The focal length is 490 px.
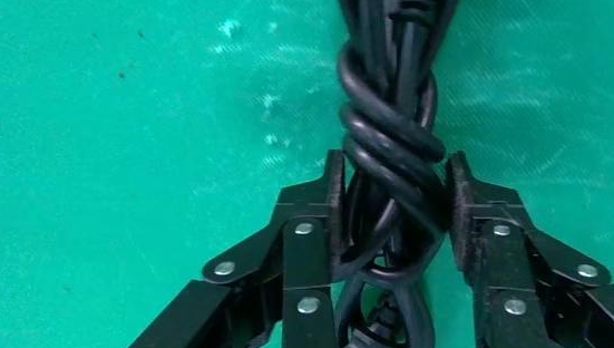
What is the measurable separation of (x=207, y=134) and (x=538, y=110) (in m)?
0.12

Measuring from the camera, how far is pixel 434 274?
0.18 meters

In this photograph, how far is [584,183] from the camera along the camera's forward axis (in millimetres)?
159

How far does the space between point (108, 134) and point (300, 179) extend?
0.07 meters

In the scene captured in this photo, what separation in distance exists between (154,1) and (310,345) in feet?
0.43

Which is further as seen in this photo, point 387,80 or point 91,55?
point 91,55

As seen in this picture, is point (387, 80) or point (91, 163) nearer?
point (387, 80)

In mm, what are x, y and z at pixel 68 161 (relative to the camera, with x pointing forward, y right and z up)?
(196, -89, 5)

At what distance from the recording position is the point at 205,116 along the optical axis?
0.18 metres

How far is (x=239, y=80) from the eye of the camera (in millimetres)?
172

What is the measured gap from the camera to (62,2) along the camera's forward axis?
179mm

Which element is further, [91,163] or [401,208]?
[91,163]

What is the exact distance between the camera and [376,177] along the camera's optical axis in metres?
0.14

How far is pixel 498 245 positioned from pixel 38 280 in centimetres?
19.0

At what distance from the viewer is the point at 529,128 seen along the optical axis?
15.9 centimetres

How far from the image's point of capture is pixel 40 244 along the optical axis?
210 millimetres

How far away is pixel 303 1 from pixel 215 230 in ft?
0.29

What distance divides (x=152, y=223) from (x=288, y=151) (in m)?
0.06

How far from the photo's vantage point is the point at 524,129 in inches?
6.27

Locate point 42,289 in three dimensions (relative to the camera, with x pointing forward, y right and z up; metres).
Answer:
(0.217, -0.108, -0.048)

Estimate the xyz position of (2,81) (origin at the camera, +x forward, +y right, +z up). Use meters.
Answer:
(0.193, -0.111, 0.034)
